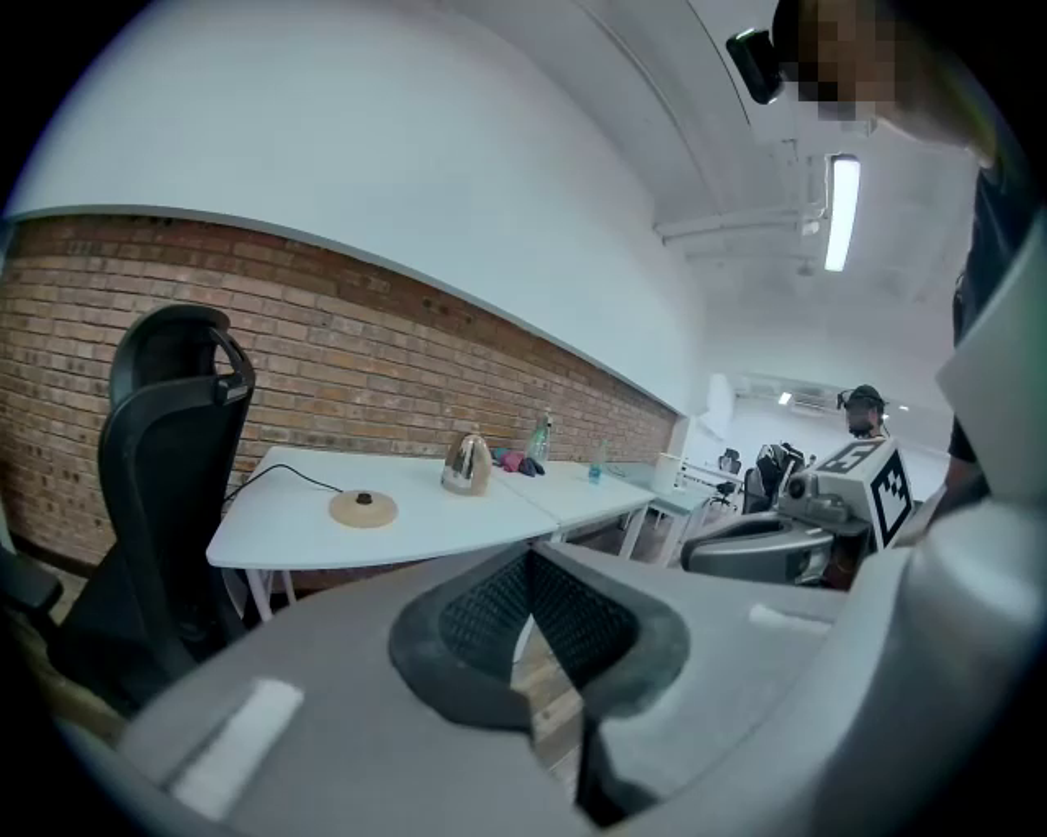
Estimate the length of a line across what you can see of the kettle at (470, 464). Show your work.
Actual size ~ 15.3 cm
Edges: (445, 464), (491, 464)
Size in the image = 491 - 445 = 46 px
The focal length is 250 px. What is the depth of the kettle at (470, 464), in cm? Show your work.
Distance from the camera = focal length * actual size / size in the image = 250 * 15.3 / 46 = 83.2 cm
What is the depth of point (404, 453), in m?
0.959
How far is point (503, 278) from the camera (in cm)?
96.2
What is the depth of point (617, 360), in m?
1.636
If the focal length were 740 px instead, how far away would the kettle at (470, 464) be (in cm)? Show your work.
Distance from the camera = focal length * actual size / size in the image = 740 * 15.3 / 46 = 246.1 cm
